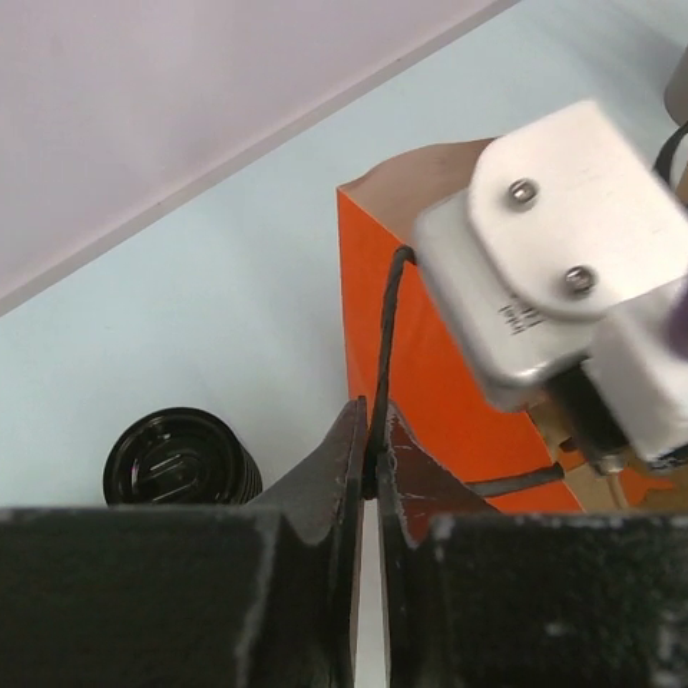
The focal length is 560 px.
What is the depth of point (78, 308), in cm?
52.9
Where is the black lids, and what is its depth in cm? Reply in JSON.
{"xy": [181, 459], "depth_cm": 39.2}
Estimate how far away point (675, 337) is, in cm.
8.0
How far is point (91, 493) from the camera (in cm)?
45.7
